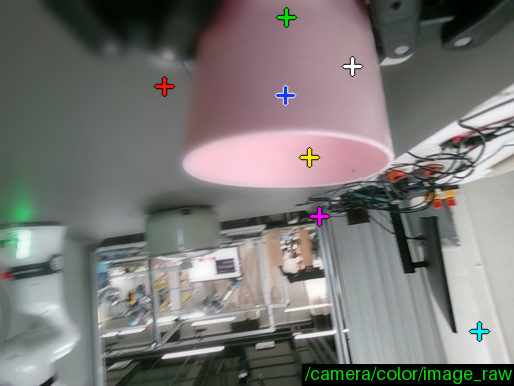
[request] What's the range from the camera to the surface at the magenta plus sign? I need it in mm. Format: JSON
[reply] {"answer_mm": 1577}
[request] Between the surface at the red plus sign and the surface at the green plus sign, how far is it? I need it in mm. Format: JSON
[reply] {"answer_mm": 231}
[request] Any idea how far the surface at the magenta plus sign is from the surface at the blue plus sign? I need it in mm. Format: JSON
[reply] {"answer_mm": 1542}
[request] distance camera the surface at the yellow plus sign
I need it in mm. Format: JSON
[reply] {"answer_mm": 141}
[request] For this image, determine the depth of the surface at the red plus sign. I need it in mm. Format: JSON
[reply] {"answer_mm": 290}
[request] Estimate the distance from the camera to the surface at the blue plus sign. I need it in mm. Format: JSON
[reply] {"answer_mm": 77}
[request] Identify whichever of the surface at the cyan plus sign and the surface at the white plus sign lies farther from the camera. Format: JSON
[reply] {"answer": "surface at the cyan plus sign"}
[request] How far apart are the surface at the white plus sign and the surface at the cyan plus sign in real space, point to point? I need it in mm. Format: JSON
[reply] {"answer_mm": 2697}
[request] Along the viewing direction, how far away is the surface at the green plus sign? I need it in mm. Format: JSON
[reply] {"answer_mm": 85}
